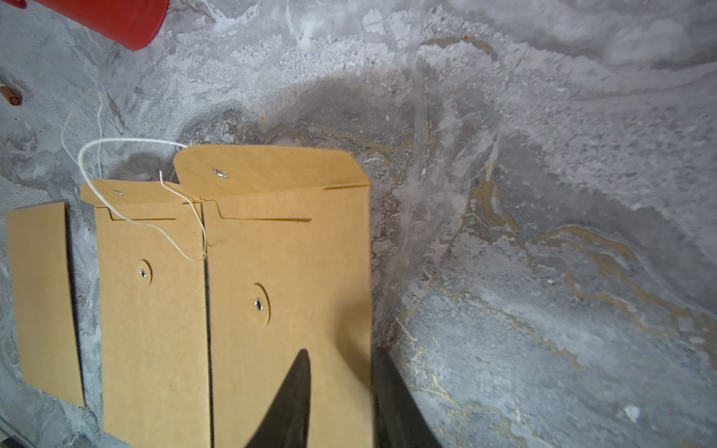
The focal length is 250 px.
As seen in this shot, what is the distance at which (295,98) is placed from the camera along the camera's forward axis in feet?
0.578

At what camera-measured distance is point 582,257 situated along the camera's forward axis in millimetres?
119

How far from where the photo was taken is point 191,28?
0.214 m

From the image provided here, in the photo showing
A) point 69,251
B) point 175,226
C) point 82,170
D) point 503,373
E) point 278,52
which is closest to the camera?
point 503,373

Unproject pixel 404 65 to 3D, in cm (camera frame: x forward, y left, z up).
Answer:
(14.7, -3.5, 8.5)

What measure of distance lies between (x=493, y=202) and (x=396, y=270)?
0.207ft

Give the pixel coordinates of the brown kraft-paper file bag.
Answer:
[287, 252]

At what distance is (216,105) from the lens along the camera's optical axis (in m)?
0.206

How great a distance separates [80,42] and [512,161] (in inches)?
17.47

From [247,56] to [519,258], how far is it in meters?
0.221

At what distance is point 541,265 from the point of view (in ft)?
0.409

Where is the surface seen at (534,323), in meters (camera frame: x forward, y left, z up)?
(0.127, -0.097, -0.048)

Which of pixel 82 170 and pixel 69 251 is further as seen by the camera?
pixel 69 251

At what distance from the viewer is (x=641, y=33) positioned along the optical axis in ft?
0.355

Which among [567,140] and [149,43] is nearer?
[567,140]

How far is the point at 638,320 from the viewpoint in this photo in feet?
0.368

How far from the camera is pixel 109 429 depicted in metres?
0.283

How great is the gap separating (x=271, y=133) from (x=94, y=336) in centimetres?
32.2
